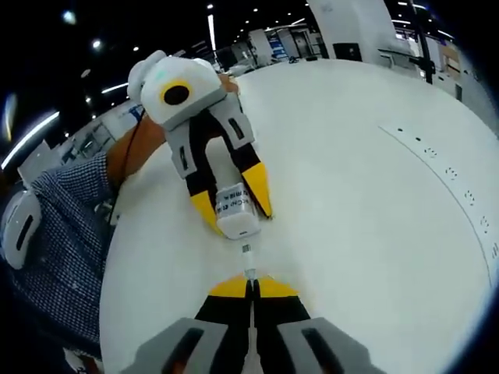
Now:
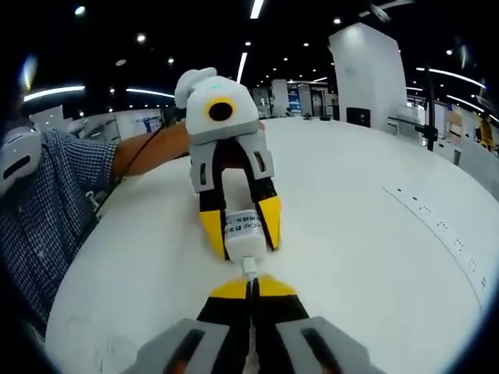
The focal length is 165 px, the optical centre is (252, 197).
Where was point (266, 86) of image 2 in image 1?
[243, 39]
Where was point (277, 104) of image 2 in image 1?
[260, 54]
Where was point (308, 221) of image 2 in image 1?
[301, 179]
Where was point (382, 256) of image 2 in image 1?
[384, 212]
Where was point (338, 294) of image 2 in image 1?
[336, 260]
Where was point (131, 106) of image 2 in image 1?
[113, 104]
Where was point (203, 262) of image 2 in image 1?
[207, 243]
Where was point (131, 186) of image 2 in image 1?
[134, 181]
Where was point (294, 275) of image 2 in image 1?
[290, 242]
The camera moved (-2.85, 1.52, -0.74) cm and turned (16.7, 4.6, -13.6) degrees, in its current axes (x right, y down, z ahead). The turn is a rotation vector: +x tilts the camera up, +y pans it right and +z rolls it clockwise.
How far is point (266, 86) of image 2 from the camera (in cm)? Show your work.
Same point in image 1: (243, 39)
Lens distortion: too large to triangulate
Depth: about 547.2 cm
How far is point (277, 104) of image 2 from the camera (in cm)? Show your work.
Same point in image 1: (260, 54)
Lens distortion: too large to triangulate
Depth: about 566.8 cm
